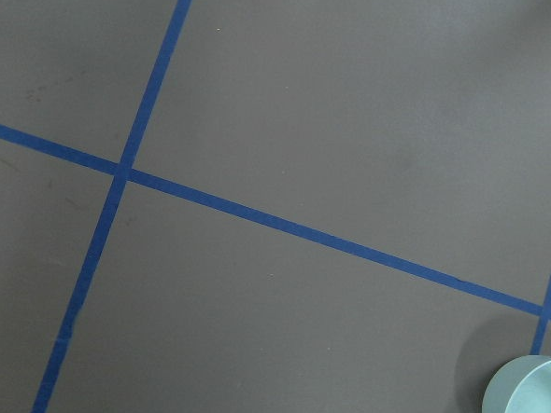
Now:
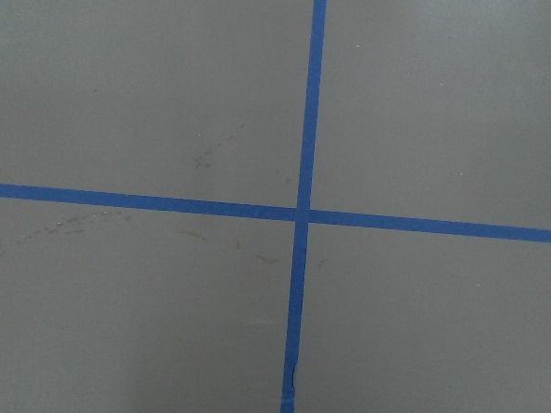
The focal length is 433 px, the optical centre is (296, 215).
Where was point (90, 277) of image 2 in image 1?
out of view
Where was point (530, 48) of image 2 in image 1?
[374, 78]
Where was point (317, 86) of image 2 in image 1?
[169, 55]
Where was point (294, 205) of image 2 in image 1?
[117, 160]
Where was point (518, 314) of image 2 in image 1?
[300, 308]
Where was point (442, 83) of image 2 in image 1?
[286, 86]
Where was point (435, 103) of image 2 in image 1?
[276, 103]
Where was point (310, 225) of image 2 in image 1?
[128, 182]
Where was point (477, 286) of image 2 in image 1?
[270, 275]
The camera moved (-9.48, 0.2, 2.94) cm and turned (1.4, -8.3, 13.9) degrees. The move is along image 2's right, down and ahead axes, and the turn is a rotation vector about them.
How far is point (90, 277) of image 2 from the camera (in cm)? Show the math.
In image 1: out of view, so can't triangulate
Depth by eye ~ 32.2 cm
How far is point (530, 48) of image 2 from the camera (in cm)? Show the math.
In image 1: (374, 78)
Lens distortion: small
Corrected for the turn = (374, 78) rotated by (-1.4, 8.3, -13.9) degrees = (404, 63)
Shift in x = 404 - 530 = -126 px
Pixels from centre = 404 - 296 = 108 px
Depth = (focal length * move right - pixels from centre * move ahead) / shift = (433 * (-9.48) - 108 * 2.94) / (-126) = (-4104.84 - 317.52) / (-126) = -4422.36 / (-126) = 35.1 cm
